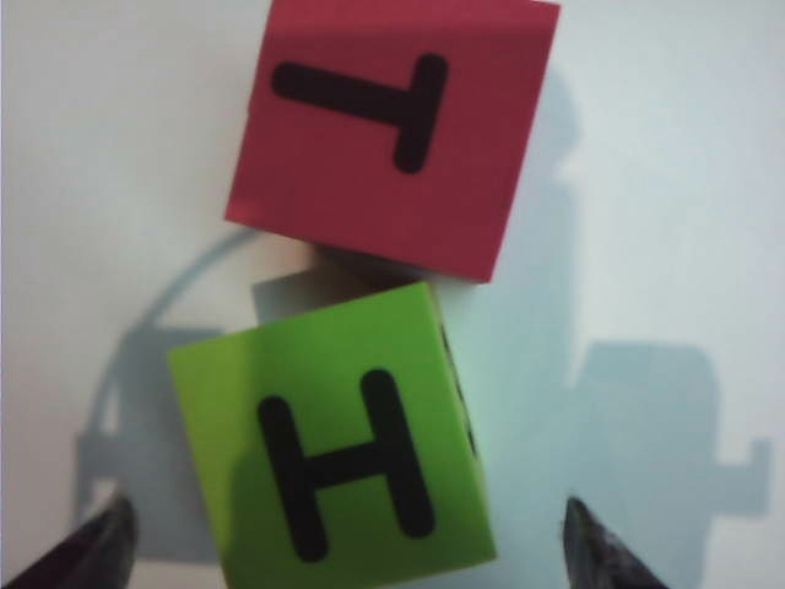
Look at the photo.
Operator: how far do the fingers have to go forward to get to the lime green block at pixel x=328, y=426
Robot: Roughly 1.3 centimeters.
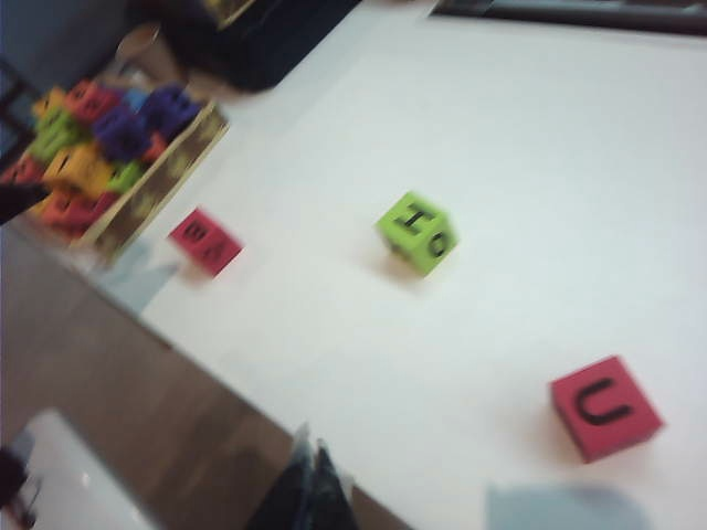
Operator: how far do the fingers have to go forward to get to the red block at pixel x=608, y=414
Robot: Roughly 16.6 centimeters.
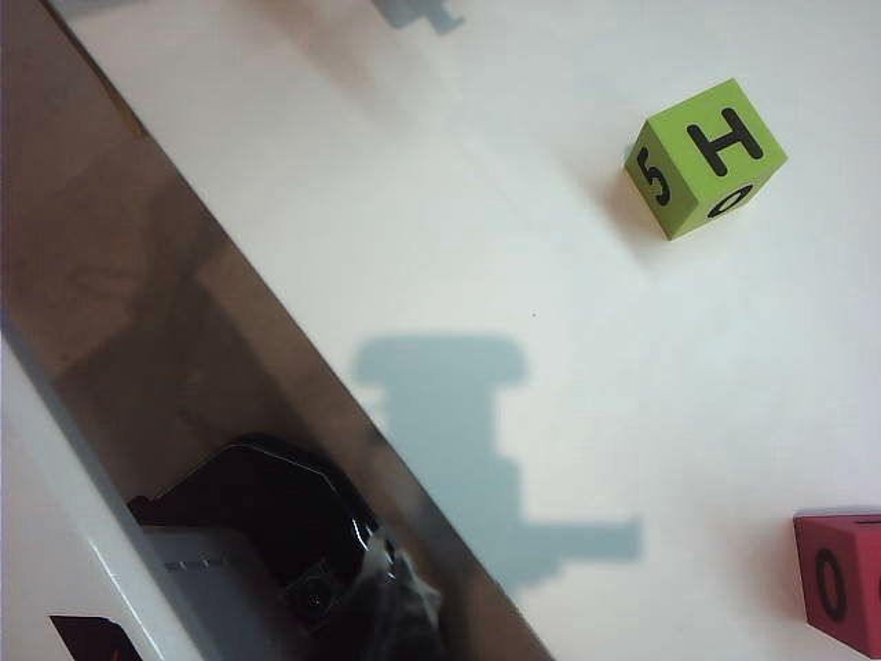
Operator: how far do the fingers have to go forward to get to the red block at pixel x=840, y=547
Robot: Roughly 12.5 centimeters.
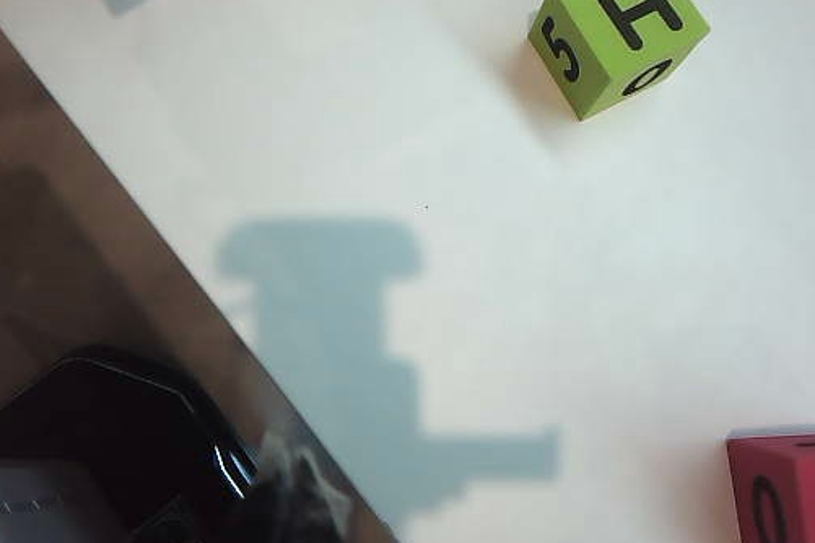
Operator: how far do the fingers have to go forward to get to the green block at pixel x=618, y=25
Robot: Roughly 24.8 centimeters.
